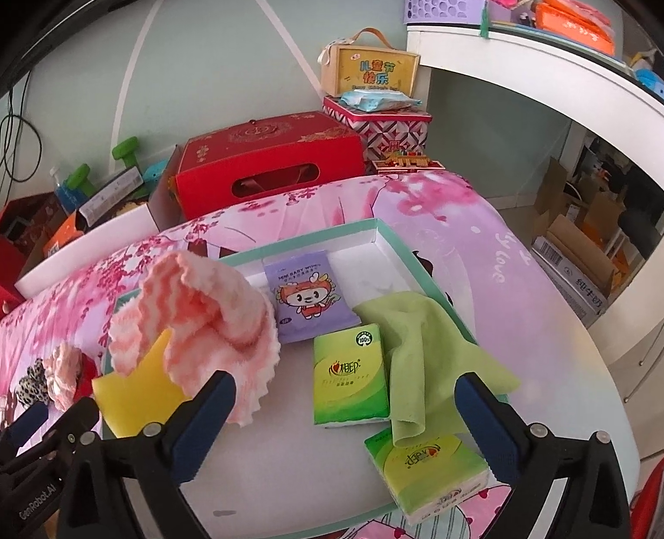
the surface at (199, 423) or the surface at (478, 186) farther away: the surface at (478, 186)
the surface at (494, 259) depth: 0.267 meters
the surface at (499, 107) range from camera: 0.751 meters
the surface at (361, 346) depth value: 0.169 meters
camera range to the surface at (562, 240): 0.437 meters
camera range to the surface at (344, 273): 0.257 meters
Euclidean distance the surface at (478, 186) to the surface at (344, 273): 1.055 meters
